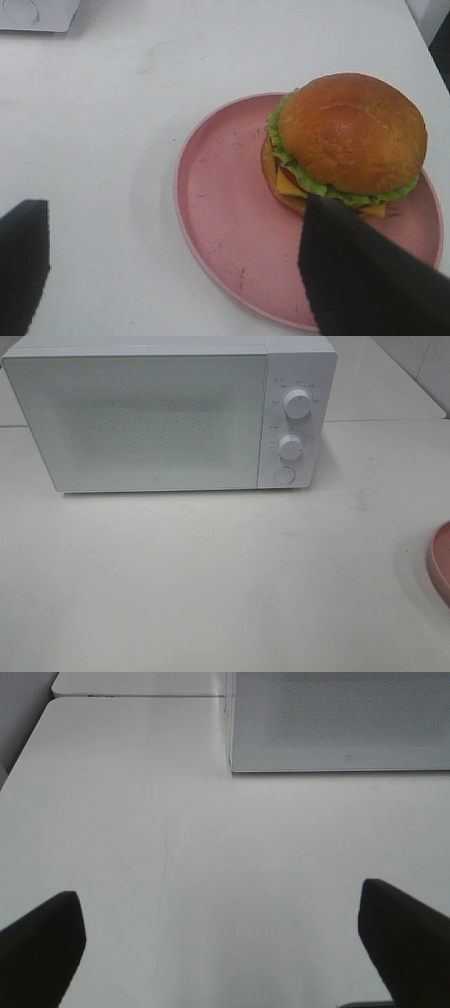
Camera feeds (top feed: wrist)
the pink plate seen at (227,223) left-right relation to gripper: Right
the burger seen at (346,142) lateral displacement: 12.3 cm right
tool tip to the pink plate seen at (227,223) along axis: 22.0 cm
